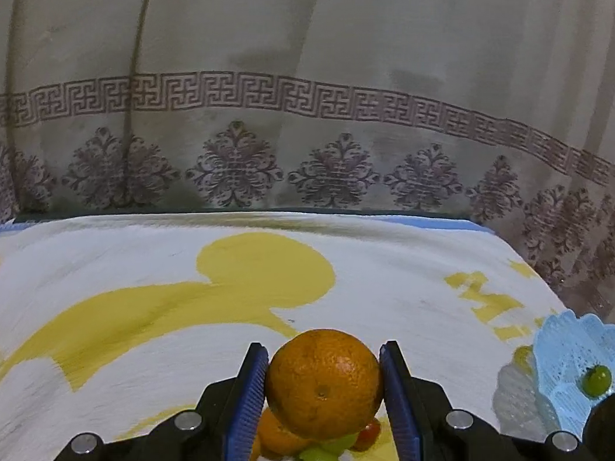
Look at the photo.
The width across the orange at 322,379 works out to 3.7 cm.
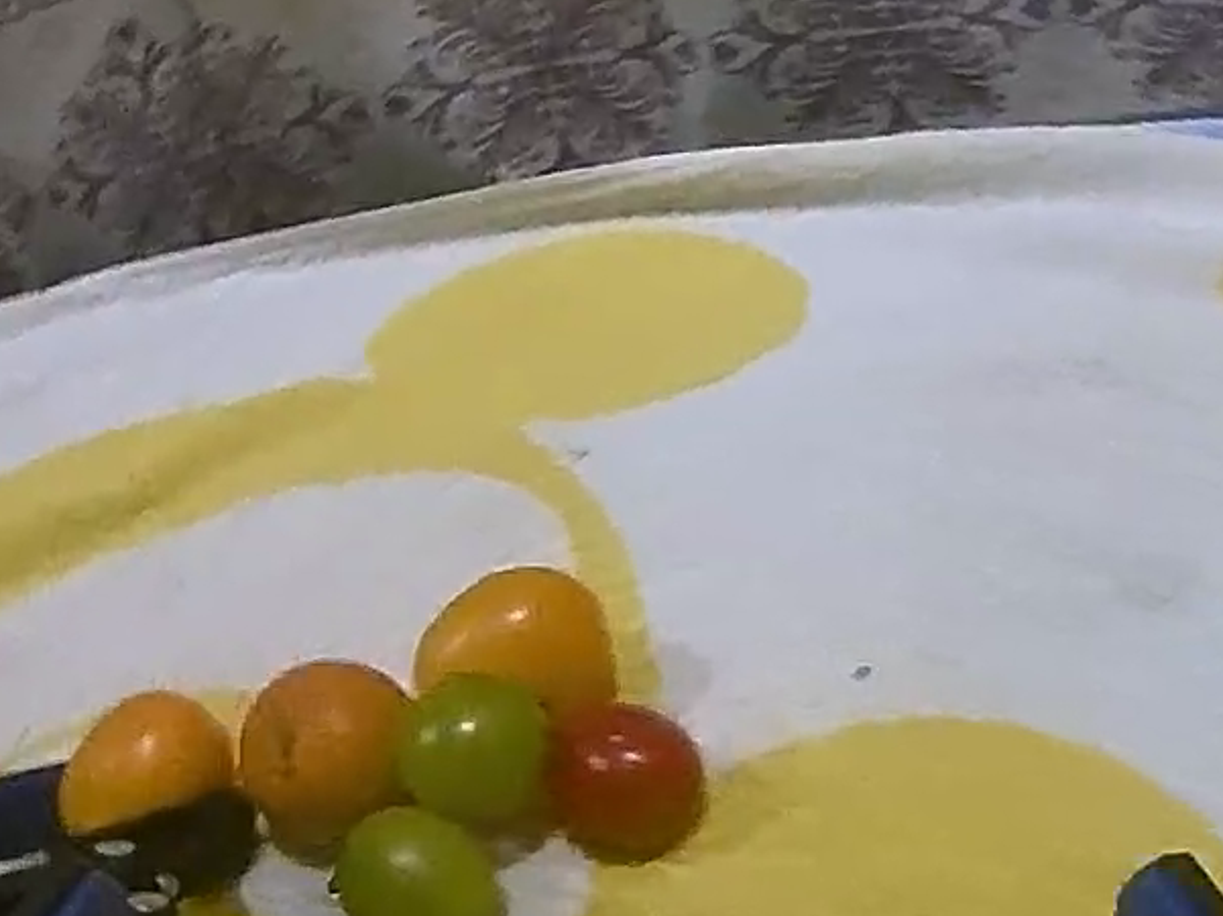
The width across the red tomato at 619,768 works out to 2.9 cm.
